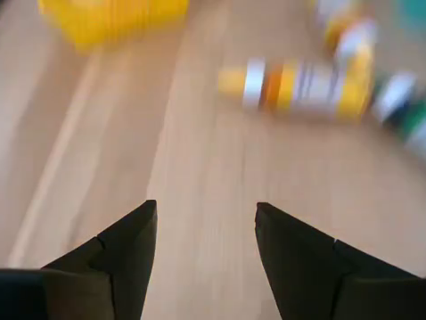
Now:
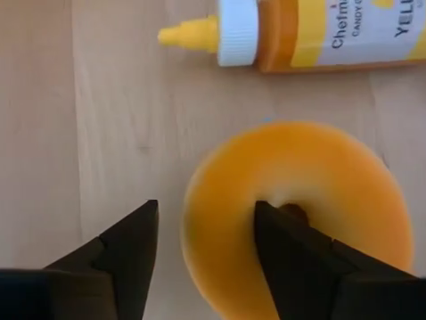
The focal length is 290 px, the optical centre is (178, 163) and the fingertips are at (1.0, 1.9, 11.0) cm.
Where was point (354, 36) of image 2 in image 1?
[306, 99]
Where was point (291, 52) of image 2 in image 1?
[275, 103]
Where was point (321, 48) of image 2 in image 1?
[290, 103]
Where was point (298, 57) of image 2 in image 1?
[279, 106]
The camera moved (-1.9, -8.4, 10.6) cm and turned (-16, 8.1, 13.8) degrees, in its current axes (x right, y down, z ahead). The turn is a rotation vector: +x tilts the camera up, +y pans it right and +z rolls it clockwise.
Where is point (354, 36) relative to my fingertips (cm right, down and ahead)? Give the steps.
Same point in image 1: (306, 99)
Lens distortion: small
Corrected for the turn = (306, 99) rotated by (16, -8.1, -13.8) degrees = (242, -15)
Disparity in x = 242 - 354 = -112 px
Pixels from centre = 242 - 178 = 64 px
Depth = (focal length * move right - pixels from centre * move ahead) / disparity = (290 * (-1.9) - 64 * 10.6) / (-112) = (-551 - 678.4) / (-112) = -1229.4 / (-112) = 11.0 cm
Right of the camera = (x - centre x) * depth / focal length = (354 - 178) * 11.0 / 290 = 6.7 cm
Down from the camera = (y - centre y) * depth / focal length = (36 - 163) * 11.0 / 290 = -4.8 cm
From the fingertips = (right, down, depth) - fingertips = (6.7, -4.8, 11.0) - (1.0, 1.9, 11.0) = (5.7, -6.7, 0.0) cm
Between the fingers? no
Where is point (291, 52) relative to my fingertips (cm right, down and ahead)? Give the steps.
Same point in image 1: (275, 103)
Lens distortion: small
Corrected for the turn = (275, 103) rotated by (16, -8.1, -13.8) degrees = (211, -4)
Disparity in x = 211 - 291 = -80 px
Pixels from centre = 211 - 178 = 33 px
Depth = (focal length * move right - pixels from centre * move ahead) / disparity = (290 * (-1.9) - 33 * 10.6) / (-80) = (-551 - 349.8) / (-80) = -900.8 / (-80) = 11.3 cm
Right of the camera = (x - centre x) * depth / focal length = (291 - 178) * 11.3 / 290 = 4.4 cm
Down from the camera = (y - centre y) * depth / focal length = (52 - 163) * 11.3 / 290 = -4.3 cm
From the fingertips = (right, down, depth) - fingertips = (4.4, -4.3, 11.3) - (1.0, 1.9, 11.0) = (3.4, -6.2, 0.3) cm
Between the fingers? no
